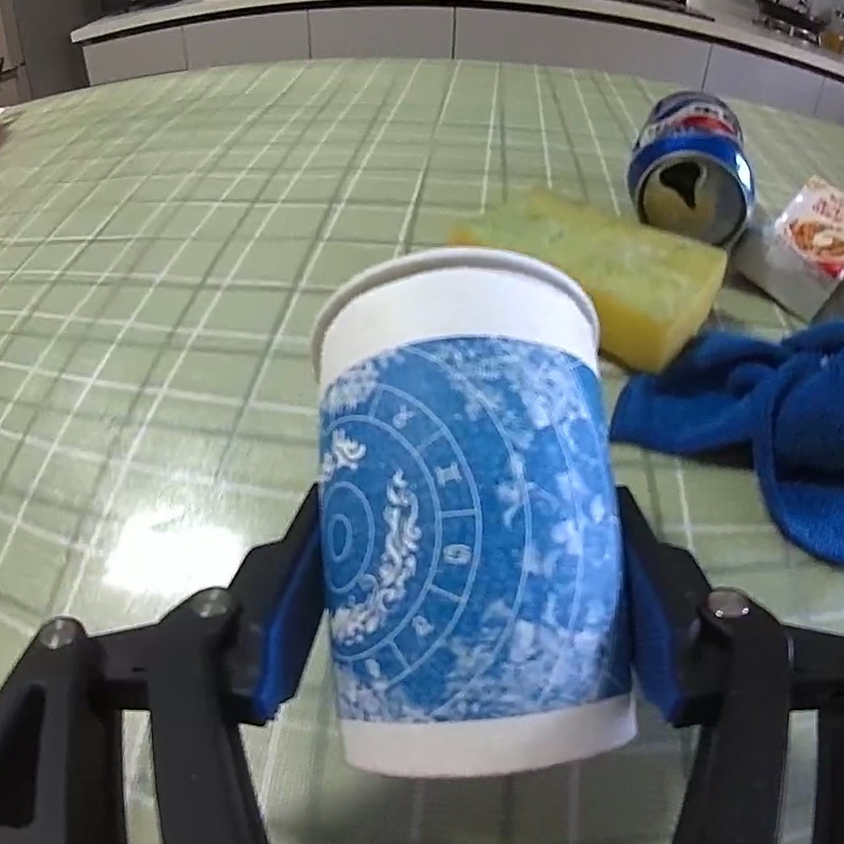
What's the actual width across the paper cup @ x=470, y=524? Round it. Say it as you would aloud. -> five centimetres
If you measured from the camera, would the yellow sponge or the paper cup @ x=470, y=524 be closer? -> the paper cup
